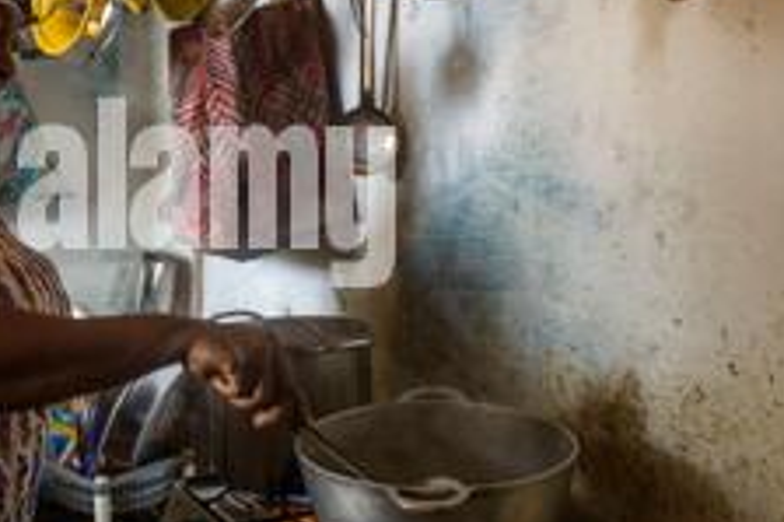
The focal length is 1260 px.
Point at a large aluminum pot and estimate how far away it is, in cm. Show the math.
Pixel: (439, 495)
Edges: (306, 481), (565, 506)
Size in pixels = √((565 - 306)² + (506 - 481)²) = 260 px
True size ≈ 26.4 cm
Distance from the camera = focal length × true size / size in pixels = 1260 × 26.4 / 260 = 127.9 cm
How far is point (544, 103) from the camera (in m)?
1.606
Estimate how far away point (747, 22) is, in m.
1.345
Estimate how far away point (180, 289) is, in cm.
260.7
